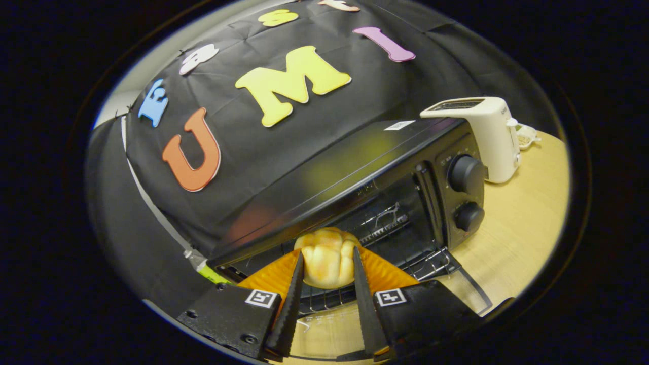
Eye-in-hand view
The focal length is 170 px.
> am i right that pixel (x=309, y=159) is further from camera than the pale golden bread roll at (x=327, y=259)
yes
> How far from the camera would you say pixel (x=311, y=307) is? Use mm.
181 mm
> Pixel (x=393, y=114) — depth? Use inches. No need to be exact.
18 in
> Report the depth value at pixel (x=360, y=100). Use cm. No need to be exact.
45 cm
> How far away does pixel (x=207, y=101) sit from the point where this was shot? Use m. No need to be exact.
0.42 m
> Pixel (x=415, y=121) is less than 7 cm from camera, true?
no
